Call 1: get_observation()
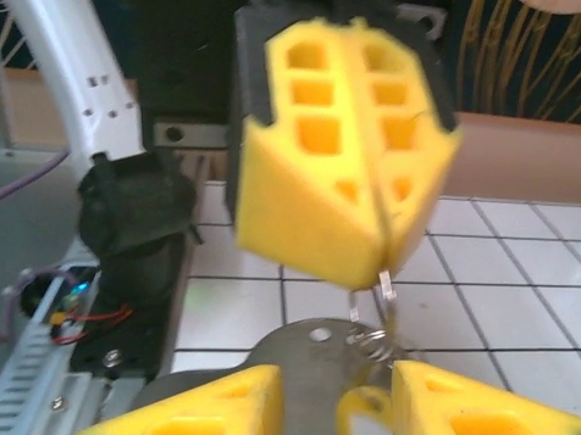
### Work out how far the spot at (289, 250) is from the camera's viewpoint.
Approx. 11 cm

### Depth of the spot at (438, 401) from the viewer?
Approx. 7 cm

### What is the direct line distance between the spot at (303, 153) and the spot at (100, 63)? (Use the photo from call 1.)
Approx. 36 cm

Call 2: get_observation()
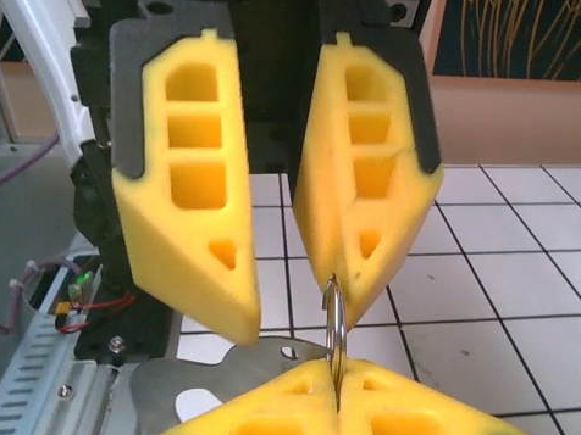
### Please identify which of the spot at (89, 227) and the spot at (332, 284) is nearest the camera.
The spot at (332, 284)

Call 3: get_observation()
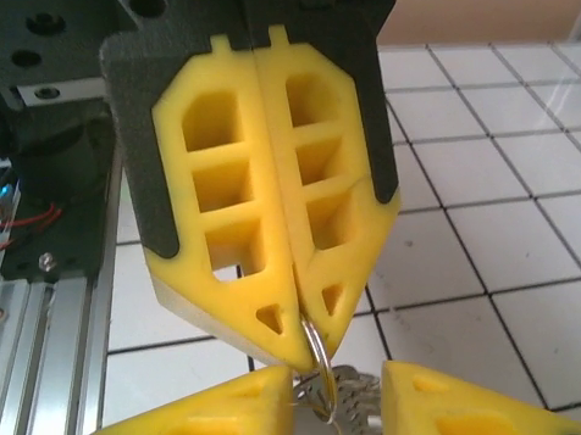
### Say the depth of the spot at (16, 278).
Approx. 39 cm

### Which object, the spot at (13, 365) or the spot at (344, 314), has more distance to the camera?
The spot at (13, 365)

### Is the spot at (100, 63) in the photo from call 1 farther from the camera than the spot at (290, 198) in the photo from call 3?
Yes

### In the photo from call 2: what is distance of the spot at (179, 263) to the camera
Approx. 9 cm

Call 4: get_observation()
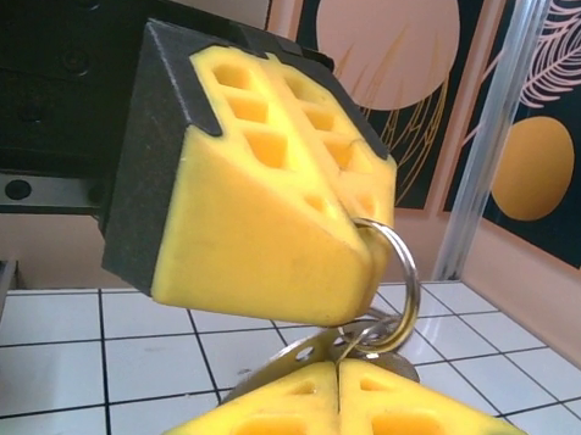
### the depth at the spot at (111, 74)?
Approx. 12 cm

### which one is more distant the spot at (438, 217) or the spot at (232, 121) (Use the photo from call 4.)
The spot at (438, 217)

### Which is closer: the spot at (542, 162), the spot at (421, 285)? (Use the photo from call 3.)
The spot at (421, 285)

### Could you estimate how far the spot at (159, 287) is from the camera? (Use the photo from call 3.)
Approx. 9 cm

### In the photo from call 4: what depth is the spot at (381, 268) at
Approx. 8 cm

